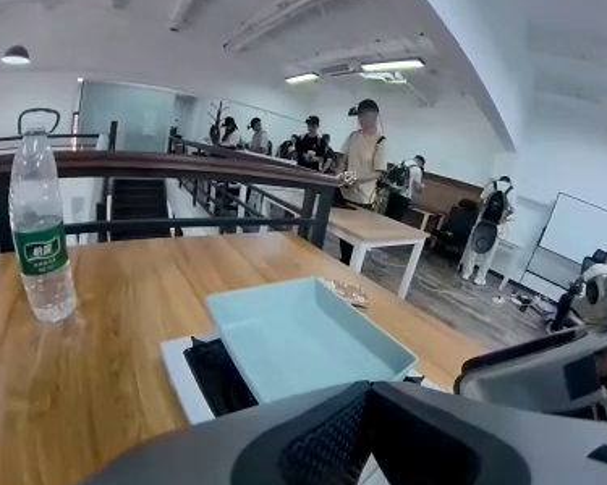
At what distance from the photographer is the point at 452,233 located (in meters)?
3.594

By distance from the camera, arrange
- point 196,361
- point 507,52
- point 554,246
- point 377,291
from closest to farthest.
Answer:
point 196,361, point 377,291, point 507,52, point 554,246

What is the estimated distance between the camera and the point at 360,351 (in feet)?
0.912

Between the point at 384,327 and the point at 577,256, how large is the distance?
3.946 m

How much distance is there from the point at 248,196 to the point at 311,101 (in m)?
5.382

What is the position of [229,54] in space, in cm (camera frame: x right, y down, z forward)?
(-189.0, -430.3, 504.0)

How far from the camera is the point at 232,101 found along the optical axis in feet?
18.293

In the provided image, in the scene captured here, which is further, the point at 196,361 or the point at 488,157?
the point at 488,157

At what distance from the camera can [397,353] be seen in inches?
9.58

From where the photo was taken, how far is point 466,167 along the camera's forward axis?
3.558m

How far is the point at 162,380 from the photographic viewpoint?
12.10 inches

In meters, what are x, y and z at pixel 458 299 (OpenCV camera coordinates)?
(1.723, 0.641, 2.325)

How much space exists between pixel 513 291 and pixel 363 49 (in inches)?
194.56

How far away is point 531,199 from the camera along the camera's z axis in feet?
8.767

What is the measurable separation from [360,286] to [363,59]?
16.343ft

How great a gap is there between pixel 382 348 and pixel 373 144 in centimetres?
202.8

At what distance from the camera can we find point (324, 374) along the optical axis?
245mm

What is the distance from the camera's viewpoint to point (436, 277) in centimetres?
284.3

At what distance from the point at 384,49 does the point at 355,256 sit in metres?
4.275

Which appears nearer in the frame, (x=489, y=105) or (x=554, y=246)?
(x=489, y=105)

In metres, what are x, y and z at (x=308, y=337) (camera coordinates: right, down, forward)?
(0.003, 0.118, 0.295)

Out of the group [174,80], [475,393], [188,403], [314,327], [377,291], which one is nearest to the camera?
[475,393]

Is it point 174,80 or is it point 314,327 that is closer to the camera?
point 314,327
